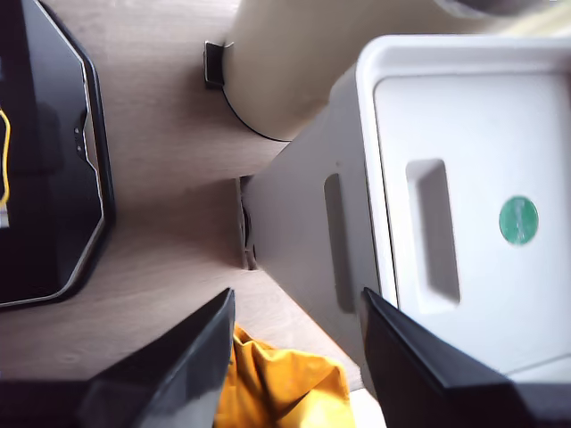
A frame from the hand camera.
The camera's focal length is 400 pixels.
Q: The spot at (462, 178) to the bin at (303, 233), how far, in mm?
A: About 168 mm
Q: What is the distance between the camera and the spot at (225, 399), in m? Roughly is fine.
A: About 0.87 m
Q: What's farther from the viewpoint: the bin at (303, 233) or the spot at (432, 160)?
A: The bin at (303, 233)
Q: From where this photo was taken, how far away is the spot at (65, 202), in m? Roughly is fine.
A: About 0.69 m
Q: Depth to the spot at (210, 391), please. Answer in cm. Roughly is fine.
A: About 10 cm
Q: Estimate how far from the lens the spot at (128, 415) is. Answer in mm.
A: About 65 mm
